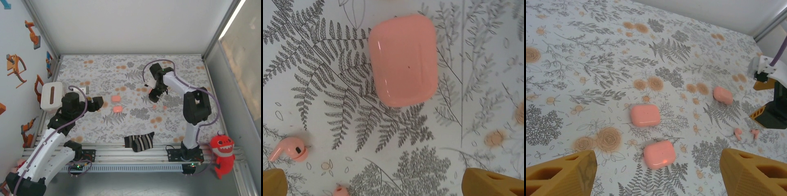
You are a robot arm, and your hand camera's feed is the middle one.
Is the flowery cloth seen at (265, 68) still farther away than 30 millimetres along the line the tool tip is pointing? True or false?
true
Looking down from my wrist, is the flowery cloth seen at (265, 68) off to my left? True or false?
true
